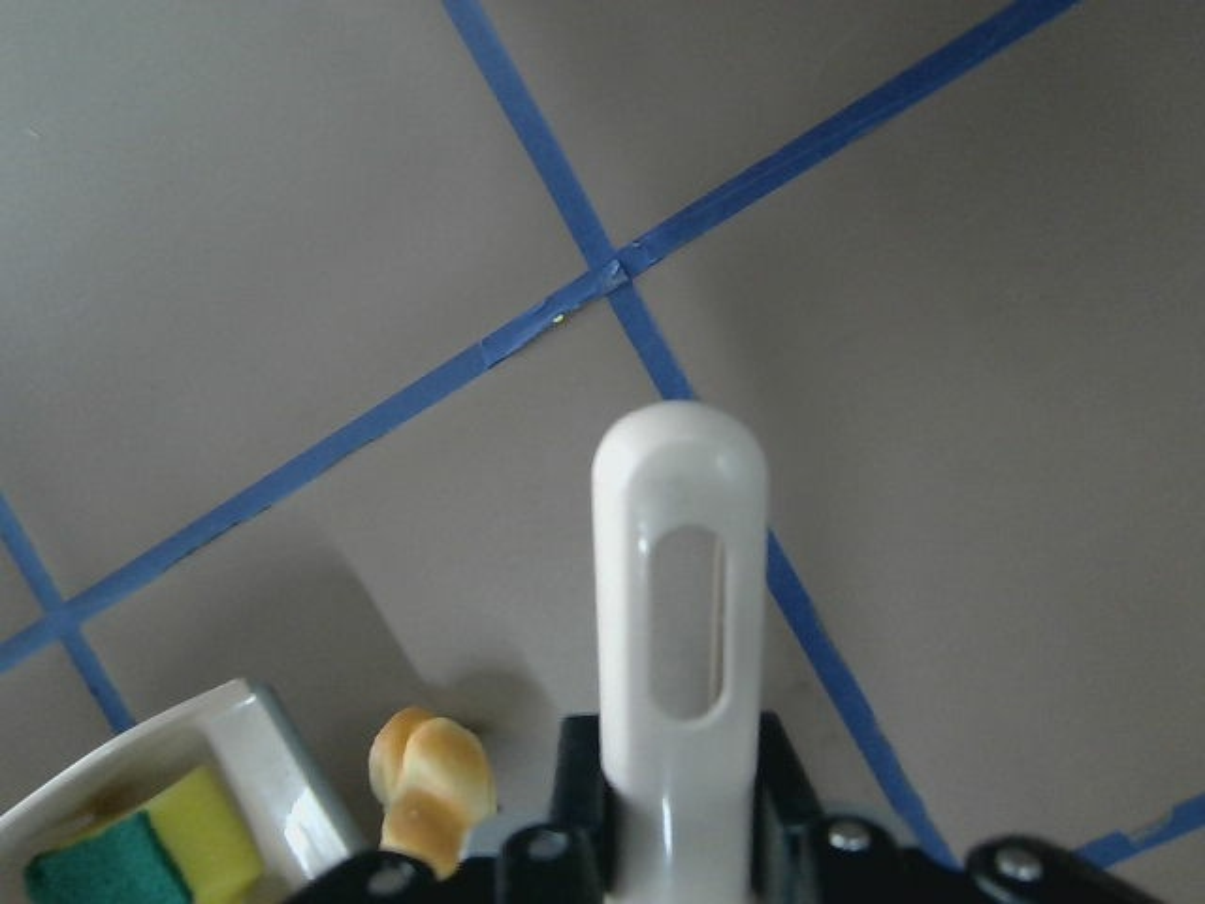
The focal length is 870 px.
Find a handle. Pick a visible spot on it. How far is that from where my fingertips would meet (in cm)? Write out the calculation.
Where the fingertips would meet: pixel (671, 770), depth ≈ 16.0 cm
Handle: pixel (674, 466), depth ≈ 13.0 cm
Ahead = object depth - fingertip depth = 13.0 - 16.0 = -3.0 cm
Right of the fingertips ≈ -0.2 cm
Down from the fingertips ≈ -5.6 cm
Total distance = sqrt(ahead^2 + right^2 + down^2) = sqrt((-3.0)^2 + (-0.2)^2 + (-5.6)^2) = 6.4 cm
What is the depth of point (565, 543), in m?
0.295
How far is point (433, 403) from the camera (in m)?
0.297
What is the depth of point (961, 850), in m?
0.285
